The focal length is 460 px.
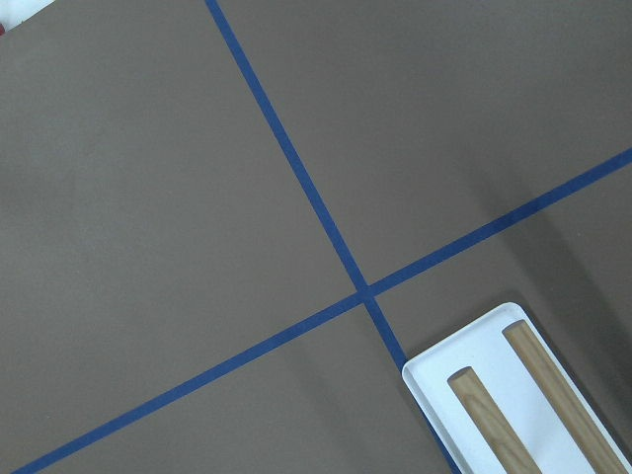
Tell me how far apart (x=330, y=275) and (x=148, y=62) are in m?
0.26

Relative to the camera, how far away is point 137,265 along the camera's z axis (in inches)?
16.30

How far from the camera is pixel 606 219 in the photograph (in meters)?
0.35

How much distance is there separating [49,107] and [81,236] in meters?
0.14

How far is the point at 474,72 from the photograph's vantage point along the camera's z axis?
380mm

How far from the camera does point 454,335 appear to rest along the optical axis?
359mm

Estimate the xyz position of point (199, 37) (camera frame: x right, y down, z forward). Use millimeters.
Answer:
(-108, -188, 426)

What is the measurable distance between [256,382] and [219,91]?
0.26 metres

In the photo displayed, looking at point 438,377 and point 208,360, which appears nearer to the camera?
point 438,377

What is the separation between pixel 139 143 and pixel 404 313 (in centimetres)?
28.3

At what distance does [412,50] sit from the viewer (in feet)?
1.28

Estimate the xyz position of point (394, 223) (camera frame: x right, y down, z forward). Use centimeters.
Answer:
(6.4, -1.3, 37.9)

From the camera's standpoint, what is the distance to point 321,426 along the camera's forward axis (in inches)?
14.66

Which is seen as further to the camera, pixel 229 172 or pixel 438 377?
pixel 229 172

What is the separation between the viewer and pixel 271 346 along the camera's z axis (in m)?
0.39

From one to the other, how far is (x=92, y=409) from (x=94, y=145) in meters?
0.24

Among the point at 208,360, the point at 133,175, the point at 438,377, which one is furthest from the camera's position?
the point at 133,175

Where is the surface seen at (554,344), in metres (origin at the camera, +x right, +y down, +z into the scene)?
(0.181, 0.080, 0.349)

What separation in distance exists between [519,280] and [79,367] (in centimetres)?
38.5

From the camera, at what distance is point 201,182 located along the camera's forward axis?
41.1cm

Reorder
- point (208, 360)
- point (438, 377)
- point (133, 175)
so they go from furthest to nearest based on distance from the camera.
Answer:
point (133, 175) > point (208, 360) > point (438, 377)

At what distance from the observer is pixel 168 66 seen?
42.9 centimetres

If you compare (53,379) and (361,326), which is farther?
(53,379)
